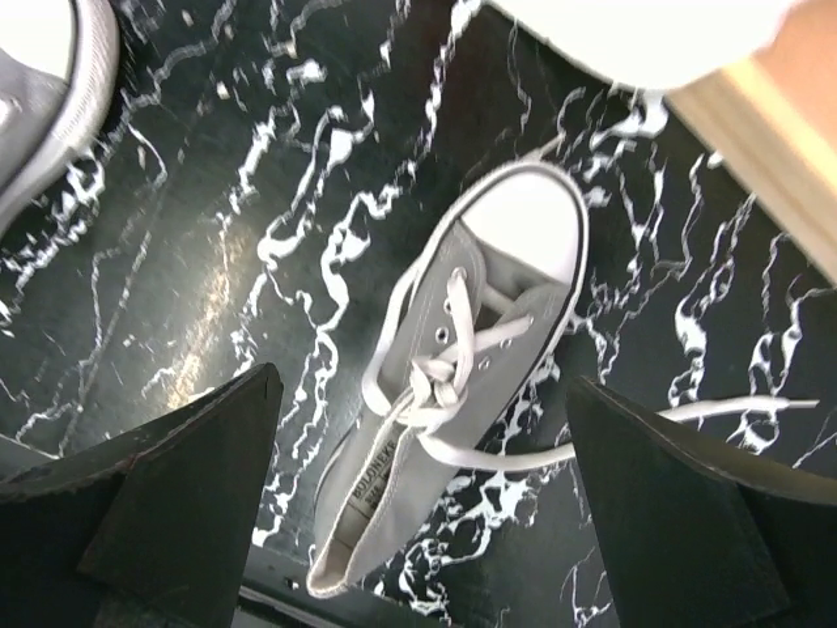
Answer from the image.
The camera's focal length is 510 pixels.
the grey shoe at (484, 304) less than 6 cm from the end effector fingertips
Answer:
No.
